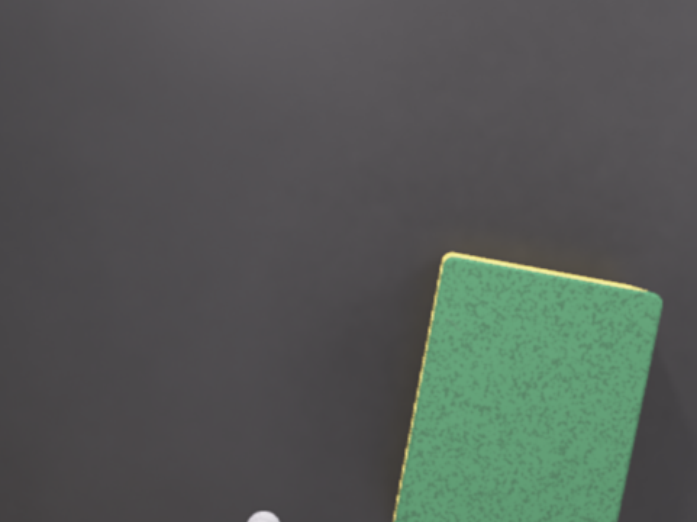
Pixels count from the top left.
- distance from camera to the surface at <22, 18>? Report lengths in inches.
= 10
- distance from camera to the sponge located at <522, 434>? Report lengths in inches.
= 9
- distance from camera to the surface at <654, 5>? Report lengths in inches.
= 9
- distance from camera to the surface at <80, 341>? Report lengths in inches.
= 11
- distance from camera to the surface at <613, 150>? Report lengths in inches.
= 10
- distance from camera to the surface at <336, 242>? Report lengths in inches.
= 10
